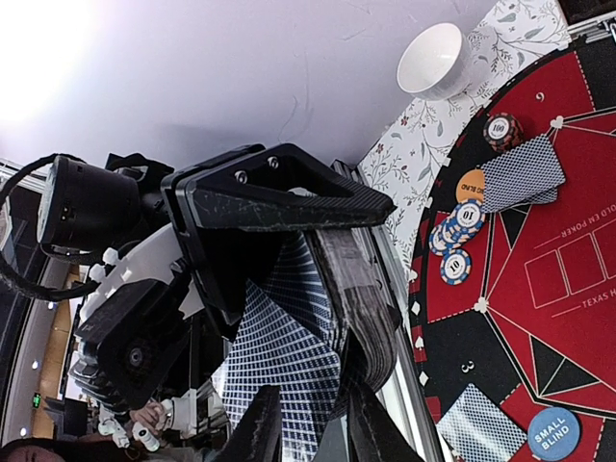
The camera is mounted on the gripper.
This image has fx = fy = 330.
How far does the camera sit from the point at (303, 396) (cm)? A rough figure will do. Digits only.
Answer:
10
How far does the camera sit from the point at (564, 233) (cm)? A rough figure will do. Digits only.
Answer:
24
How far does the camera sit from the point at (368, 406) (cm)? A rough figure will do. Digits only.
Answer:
8
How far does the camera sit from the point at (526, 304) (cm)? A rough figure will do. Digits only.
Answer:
25
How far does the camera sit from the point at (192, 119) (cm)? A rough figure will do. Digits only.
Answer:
53
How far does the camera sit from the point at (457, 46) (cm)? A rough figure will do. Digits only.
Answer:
36
